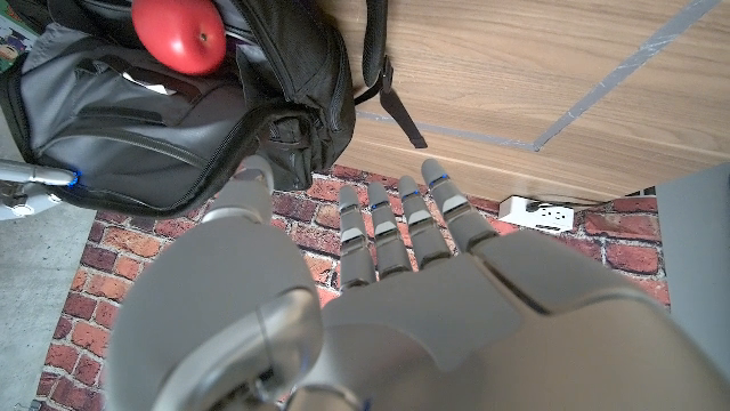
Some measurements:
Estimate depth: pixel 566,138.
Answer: approximately 15.2 inches
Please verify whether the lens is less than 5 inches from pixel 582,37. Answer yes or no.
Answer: no
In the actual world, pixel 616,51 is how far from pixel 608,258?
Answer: approximately 21.1 inches
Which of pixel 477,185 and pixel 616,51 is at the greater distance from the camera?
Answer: pixel 477,185
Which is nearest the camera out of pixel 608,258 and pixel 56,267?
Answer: pixel 608,258
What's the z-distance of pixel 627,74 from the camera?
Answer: approximately 10.7 inches
